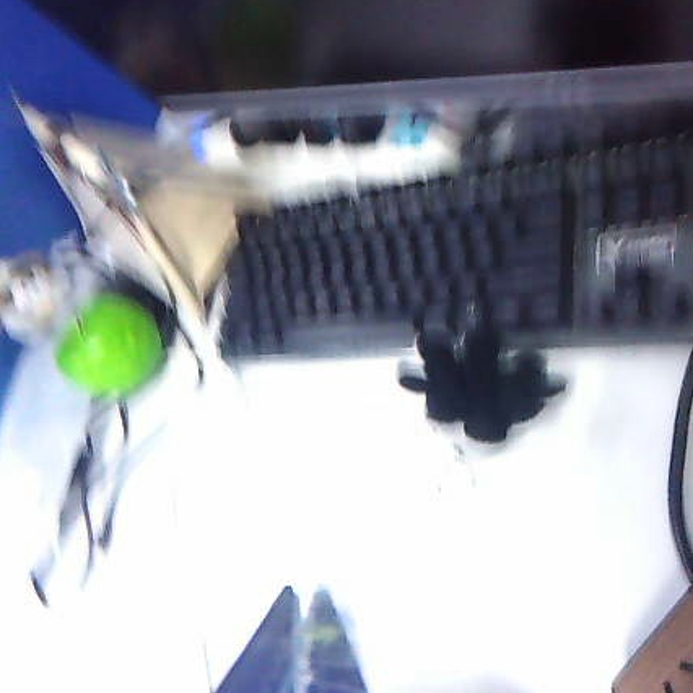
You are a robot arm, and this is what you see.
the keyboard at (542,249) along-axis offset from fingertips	322 mm
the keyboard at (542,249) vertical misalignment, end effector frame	Down: 116 mm
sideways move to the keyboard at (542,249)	Right: 101 mm
